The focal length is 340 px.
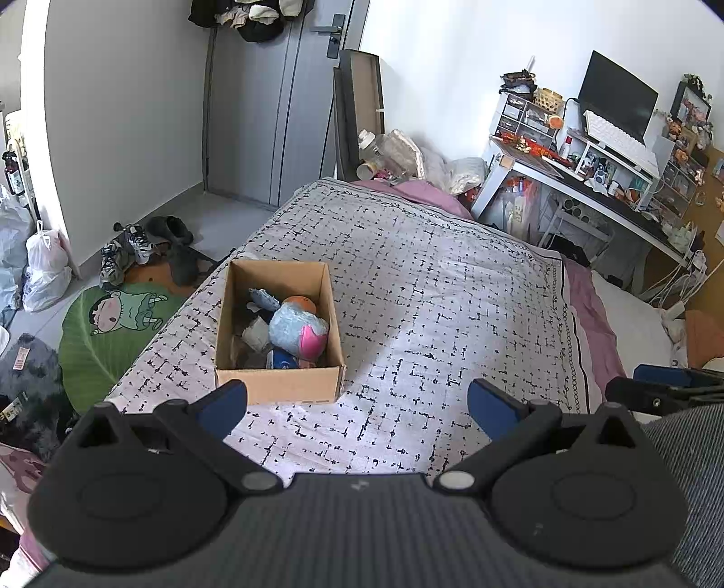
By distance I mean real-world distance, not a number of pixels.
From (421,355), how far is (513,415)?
17.72 inches

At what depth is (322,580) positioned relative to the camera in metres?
0.036

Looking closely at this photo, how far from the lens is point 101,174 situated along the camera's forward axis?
3.313 feet

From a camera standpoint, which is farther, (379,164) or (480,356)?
(379,164)

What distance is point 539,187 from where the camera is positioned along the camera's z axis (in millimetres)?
1124

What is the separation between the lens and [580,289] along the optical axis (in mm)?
801

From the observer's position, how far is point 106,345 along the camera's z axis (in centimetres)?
91.1

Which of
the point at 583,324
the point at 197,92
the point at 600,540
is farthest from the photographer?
the point at 197,92

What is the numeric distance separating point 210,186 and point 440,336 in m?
1.713

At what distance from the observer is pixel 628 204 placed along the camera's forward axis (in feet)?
3.229

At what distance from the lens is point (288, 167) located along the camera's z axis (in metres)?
1.563

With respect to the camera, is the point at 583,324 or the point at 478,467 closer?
the point at 478,467

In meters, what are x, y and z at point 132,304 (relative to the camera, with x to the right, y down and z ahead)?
(-0.850, 0.008, 1.066)

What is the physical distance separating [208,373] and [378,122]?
1.244 m

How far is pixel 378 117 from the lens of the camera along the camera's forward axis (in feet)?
4.191

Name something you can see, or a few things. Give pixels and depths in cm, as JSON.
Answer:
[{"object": "pale blue plush", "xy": [297, 328], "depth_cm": 44.1}, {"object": "green cartoon mat", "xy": [113, 326], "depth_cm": 97.6}, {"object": "bed", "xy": [430, 294], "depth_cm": 66.3}, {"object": "open cardboard box", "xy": [278, 385], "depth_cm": 39.7}, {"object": "cluttered desk", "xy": [588, 181], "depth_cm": 91.4}, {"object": "smaller grey-blue plush", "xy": [263, 300], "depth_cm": 50.8}]

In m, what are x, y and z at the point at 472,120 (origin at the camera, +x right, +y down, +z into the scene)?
(0.463, -0.739, 1.180)

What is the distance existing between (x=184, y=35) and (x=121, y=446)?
5.738 feet
